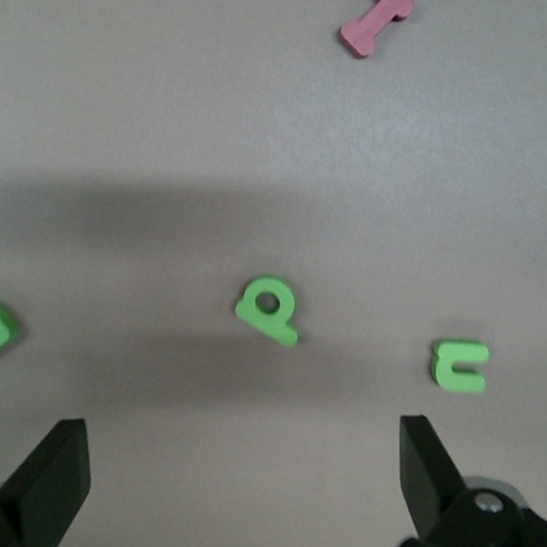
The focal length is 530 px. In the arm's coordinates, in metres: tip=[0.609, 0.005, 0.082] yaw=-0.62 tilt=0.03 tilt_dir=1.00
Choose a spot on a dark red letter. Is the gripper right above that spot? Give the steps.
Dark red letter: at (376, 19)
Where the gripper would land: (255, 342)
Error right in the image ~ 0.055 m
Error up in the image ~ 0.145 m
Image right, in the arm's axes = (cos(yaw), sin(yaw)) = (cos(-0.62), sin(-0.62)) = (0.814, -0.581)
Image up, in the arm's axes = (-sin(yaw), cos(yaw)) = (0.581, 0.814)
Move = error right * image right + error up * image up = 0.055 * (0.814, -0.581) + 0.145 * (0.581, 0.814) = (0.129, 0.086) m
New position = tip + move = (0.609, 0.005) + (0.129, 0.086) = (0.738, 0.091) m
Length of the move = sqrt(0.129**2 + 0.086**2) = 0.155 m
Lined up (within 0.02 m)? 0.155 >= 0.02, so no
